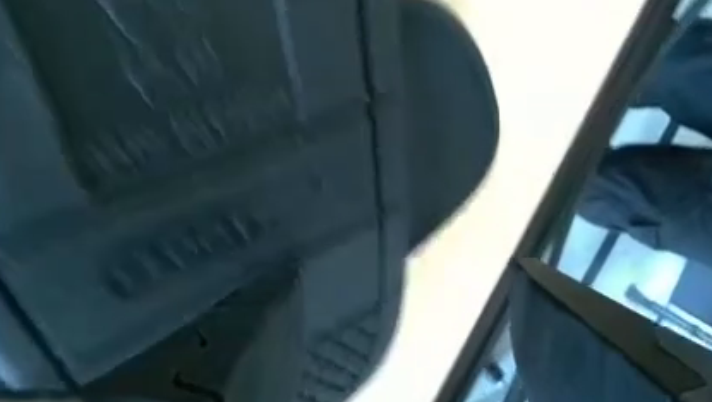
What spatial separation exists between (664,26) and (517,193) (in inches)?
3.80

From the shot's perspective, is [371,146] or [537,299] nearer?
[537,299]

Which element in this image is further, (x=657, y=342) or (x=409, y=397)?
(x=409, y=397)

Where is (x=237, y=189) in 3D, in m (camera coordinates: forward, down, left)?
(0.109, -0.002, 0.023)

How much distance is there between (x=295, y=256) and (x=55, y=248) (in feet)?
0.157

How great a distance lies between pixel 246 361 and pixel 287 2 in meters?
0.063

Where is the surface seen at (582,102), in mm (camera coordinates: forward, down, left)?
(226, -41, -93)

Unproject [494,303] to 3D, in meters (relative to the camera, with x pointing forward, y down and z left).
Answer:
(0.253, 0.046, -0.063)

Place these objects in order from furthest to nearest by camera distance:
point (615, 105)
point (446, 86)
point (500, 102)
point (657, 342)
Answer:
point (615, 105) > point (500, 102) > point (446, 86) > point (657, 342)

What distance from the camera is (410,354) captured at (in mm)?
239

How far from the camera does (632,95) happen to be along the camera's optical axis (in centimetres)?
23.9

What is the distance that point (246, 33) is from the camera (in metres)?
0.097

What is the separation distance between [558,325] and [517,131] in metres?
0.144

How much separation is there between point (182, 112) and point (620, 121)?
0.684ft

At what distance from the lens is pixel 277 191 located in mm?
114

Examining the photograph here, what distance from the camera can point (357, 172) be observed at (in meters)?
0.124

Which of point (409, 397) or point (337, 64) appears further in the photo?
point (409, 397)

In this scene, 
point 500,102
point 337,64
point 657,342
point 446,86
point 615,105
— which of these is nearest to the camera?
point 657,342

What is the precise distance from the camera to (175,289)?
0.359 feet

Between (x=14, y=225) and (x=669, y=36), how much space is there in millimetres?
253

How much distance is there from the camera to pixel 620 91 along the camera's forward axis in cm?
23.5

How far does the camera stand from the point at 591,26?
0.694 feet

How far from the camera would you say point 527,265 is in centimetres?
9.9
